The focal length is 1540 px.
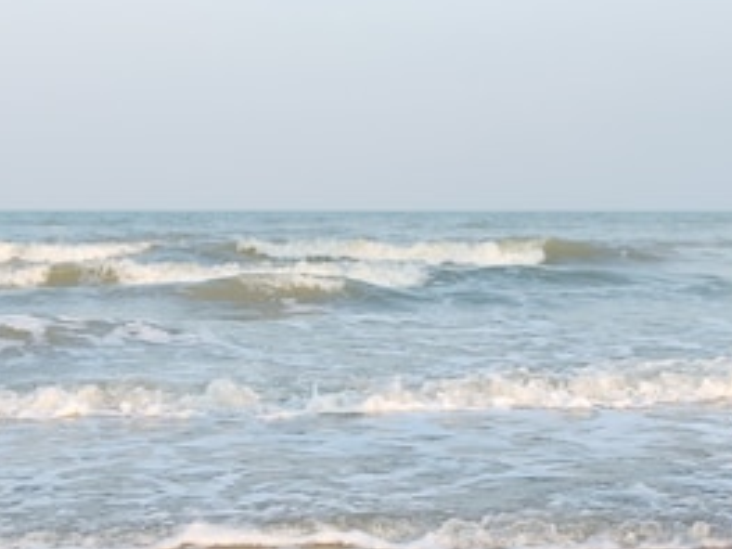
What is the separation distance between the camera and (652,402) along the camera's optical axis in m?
10.9

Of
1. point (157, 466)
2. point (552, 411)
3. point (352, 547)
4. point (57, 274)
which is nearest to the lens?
point (352, 547)

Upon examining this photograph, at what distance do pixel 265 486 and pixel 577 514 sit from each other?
1722 millimetres

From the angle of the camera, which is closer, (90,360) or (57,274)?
(90,360)

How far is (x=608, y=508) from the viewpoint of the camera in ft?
23.6

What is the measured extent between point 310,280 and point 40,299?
351 cm

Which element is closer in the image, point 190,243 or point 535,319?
point 535,319

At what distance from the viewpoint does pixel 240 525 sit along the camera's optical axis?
6.95m

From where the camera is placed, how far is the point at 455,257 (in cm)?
3377

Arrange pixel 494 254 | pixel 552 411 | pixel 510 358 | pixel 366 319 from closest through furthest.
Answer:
pixel 552 411 → pixel 510 358 → pixel 366 319 → pixel 494 254

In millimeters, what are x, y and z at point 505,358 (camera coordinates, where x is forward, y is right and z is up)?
(13808, 1245, -748)

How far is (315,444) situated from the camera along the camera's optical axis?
30.4 ft

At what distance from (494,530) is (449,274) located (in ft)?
60.9

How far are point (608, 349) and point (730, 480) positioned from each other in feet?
22.1

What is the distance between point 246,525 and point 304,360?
267 inches

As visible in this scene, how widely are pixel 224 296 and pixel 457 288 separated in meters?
3.90

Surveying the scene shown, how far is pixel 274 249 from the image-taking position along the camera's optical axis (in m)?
33.3

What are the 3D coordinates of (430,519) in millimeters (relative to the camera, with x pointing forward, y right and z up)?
(6945, 288, -1091)

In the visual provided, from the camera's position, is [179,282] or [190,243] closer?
[179,282]

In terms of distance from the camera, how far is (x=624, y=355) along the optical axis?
1410cm

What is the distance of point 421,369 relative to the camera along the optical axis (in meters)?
12.9

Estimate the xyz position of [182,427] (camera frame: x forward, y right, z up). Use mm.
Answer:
(9986, -1150, -964)

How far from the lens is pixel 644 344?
15275 millimetres
